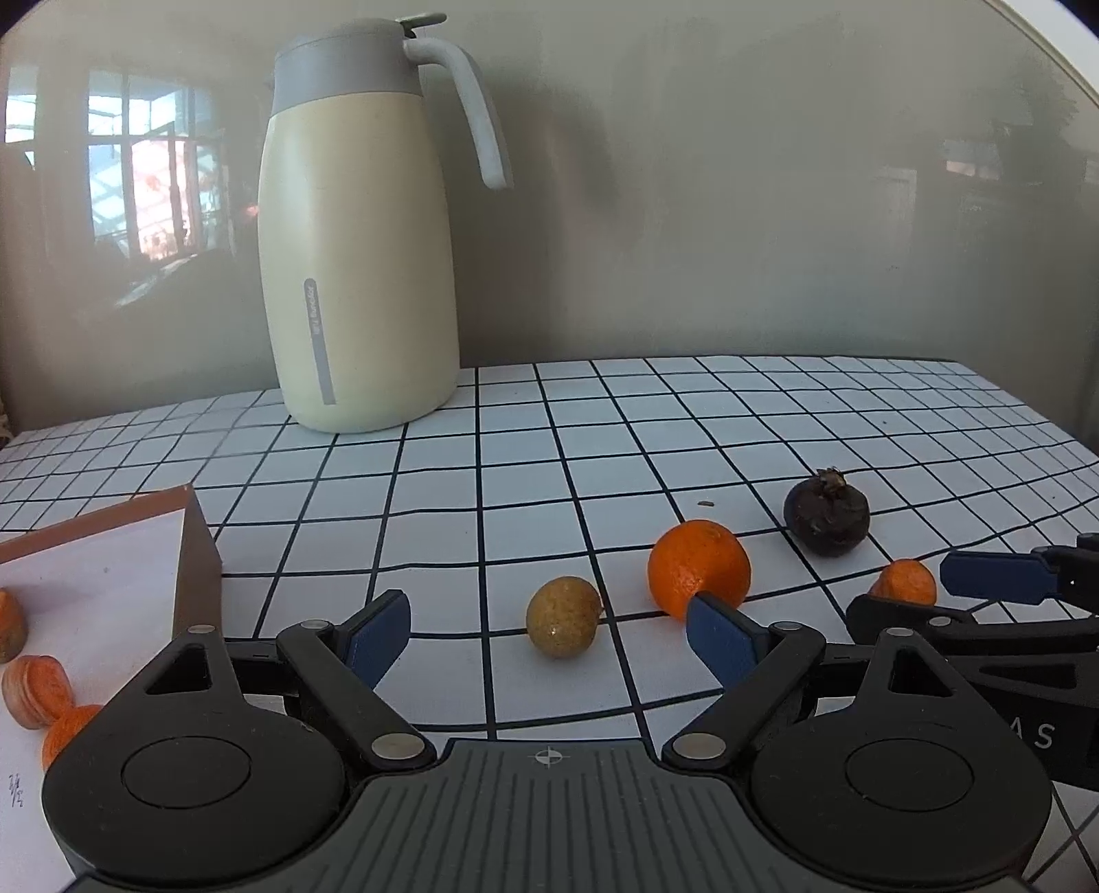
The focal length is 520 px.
### Distance of the brownish-yellow round fruit @ column 562, row 612 from the lens?
17 cm

### between the orange fruit @ column 700, row 556 and the dark brown fruit @ column 825, row 513 which is further from camera
The dark brown fruit

### Using depth, how far is the dark brown fruit @ column 825, row 513 from the brownish-yellow round fruit @ column 562, row 612?
13 cm

